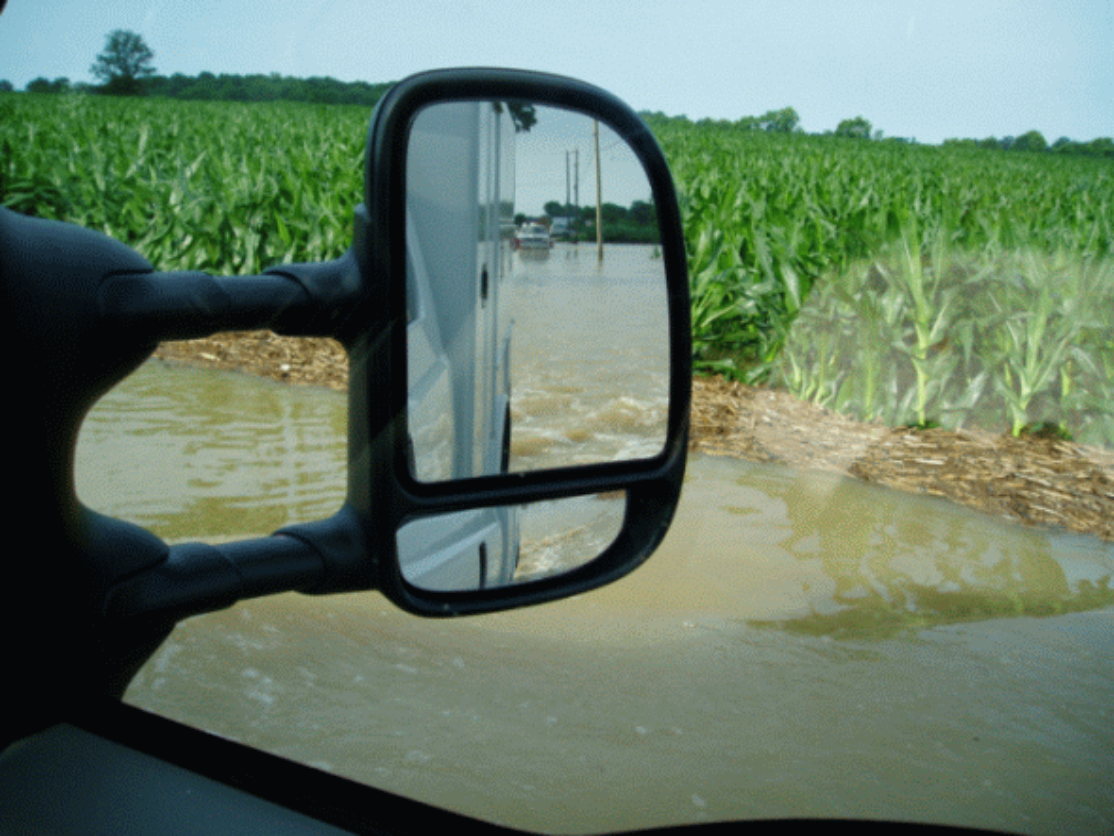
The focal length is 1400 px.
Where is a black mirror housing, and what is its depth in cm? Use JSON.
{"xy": [389, 365], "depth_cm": 83.0}
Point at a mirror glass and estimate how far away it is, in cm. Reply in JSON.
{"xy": [531, 293], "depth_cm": 115.2}
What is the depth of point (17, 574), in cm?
85.3
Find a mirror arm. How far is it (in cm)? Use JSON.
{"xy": [231, 300], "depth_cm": 80.3}
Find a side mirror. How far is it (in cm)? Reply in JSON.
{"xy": [431, 348], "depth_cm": 101.5}
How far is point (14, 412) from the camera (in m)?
0.835
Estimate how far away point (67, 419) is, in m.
0.847
